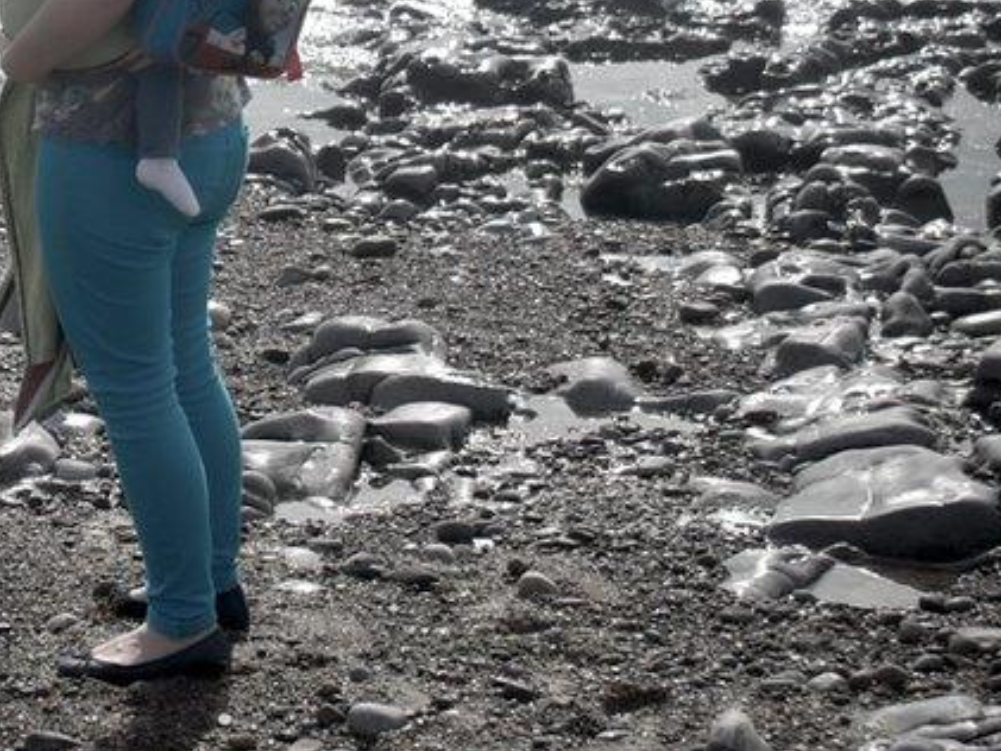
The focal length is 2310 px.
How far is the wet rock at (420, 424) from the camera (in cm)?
510.5
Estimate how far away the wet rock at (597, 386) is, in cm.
539.1
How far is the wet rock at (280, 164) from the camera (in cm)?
702.7
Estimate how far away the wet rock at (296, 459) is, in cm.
498.0
